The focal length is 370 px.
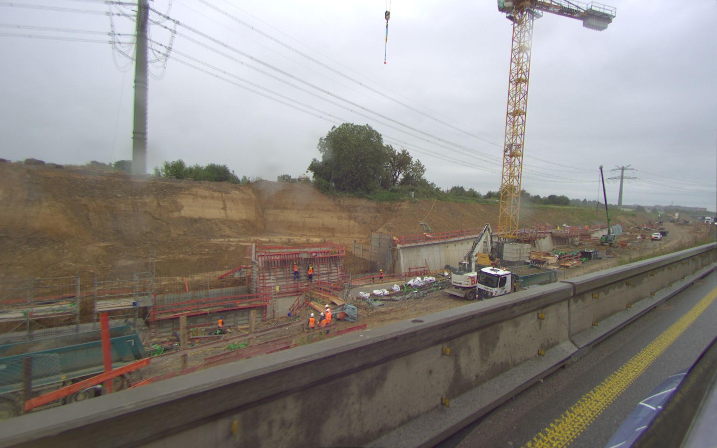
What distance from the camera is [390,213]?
66483 mm

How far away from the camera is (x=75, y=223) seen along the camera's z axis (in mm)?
44129

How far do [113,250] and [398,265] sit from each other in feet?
114

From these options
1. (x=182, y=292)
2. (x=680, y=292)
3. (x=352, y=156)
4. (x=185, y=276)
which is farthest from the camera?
(x=352, y=156)

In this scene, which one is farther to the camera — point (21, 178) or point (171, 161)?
point (171, 161)

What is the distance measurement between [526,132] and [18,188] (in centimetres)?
6105

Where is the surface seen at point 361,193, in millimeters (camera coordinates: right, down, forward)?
(1437, -4826, 71208)

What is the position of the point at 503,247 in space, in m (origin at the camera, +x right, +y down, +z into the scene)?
(19.18, 3.42, 47.48)

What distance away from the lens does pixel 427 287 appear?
131 ft

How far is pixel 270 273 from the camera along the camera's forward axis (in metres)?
37.5

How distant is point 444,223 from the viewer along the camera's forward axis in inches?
2495

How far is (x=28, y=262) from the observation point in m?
36.8

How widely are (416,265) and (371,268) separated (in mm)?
6603

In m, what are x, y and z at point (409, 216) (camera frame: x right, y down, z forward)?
(9.10, -0.55, 60.74)

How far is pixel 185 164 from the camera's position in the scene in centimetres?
7161

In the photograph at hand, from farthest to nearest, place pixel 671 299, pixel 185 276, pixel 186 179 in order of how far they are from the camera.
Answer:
pixel 186 179 → pixel 185 276 → pixel 671 299

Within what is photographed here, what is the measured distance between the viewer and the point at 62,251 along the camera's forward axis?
131ft

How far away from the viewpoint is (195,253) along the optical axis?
47.7 meters

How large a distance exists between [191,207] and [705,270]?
5759 cm

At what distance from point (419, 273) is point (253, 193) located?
33.0 metres

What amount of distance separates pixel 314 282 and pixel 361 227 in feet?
92.9

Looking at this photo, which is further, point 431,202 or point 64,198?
point 431,202

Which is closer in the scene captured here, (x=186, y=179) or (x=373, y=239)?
(x=373, y=239)
